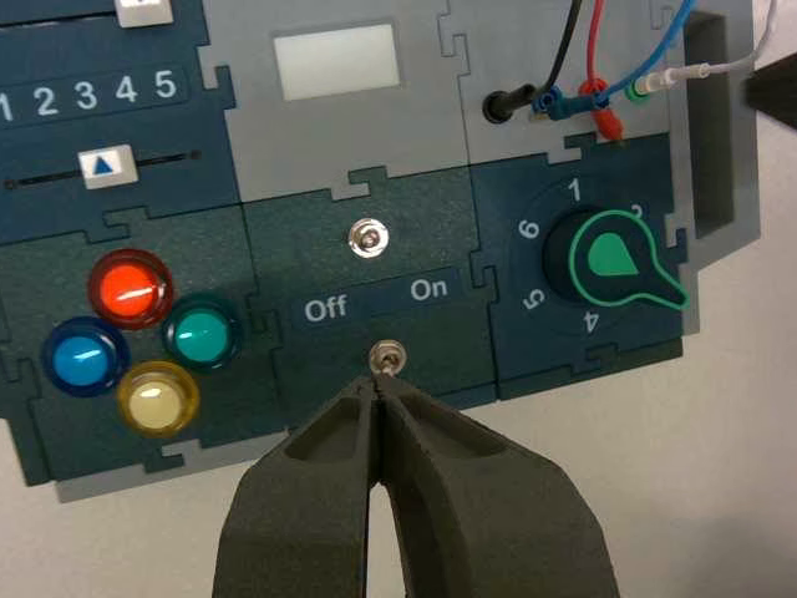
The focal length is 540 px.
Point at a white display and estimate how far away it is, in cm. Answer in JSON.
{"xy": [336, 60], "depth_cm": 21.5}
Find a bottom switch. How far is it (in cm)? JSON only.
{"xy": [385, 359], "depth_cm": 23.7}
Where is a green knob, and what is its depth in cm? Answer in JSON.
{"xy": [610, 261], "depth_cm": 22.6}
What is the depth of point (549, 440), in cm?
36.4
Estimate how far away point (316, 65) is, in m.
0.214
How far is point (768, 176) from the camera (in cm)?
35.5
